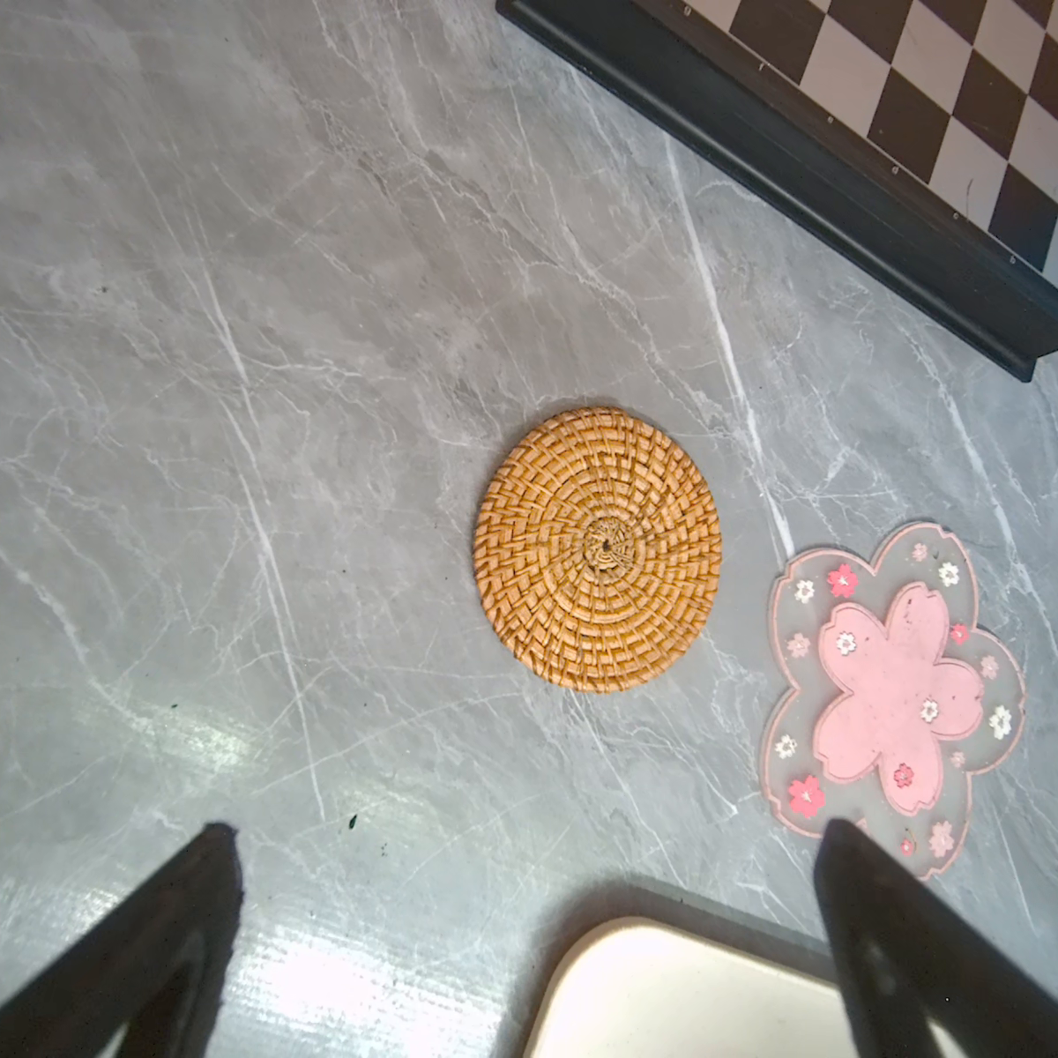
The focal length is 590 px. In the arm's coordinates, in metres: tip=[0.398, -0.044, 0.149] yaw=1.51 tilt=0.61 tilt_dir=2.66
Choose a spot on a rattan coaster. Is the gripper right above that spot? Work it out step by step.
Rattan coaster: pixel (598, 549)
Where the gripper would land: (423, 696)
Offset right in the image ≈ 0.069 m
Offset up in the image ≈ 0.052 m
Image right, in the arm's axes = (cos(yaw), sin(yaw)) = (cos(1.51), sin(1.51)) = (0.061, 0.998)
Image up, in the arm's axes = (-sin(yaw), cos(yaw)) = (-0.998, 0.061)
Move = offset right × image right + offset up × image up = 0.069 × (0.061, 0.998) + 0.052 × (-0.998, 0.061) = (-0.048, 0.072) m
Goal = tip + move = (0.398, -0.044) + (-0.048, 0.072) = (0.350, 0.028) m
Length of the move = √((-0.048)² + 0.072²) = 0.087 m
Lined up (within 0.02 m)? 0.087 ≥ 0.02, so no
